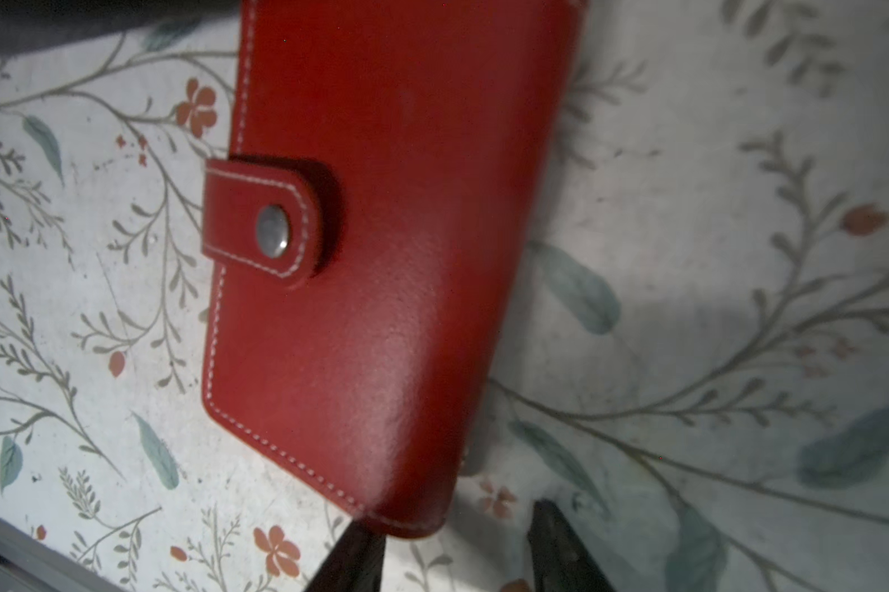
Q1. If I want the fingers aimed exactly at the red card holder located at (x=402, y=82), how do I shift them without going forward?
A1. Jog 1.2cm left and 9.2cm up.

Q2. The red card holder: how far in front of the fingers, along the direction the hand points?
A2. About 1.9cm.

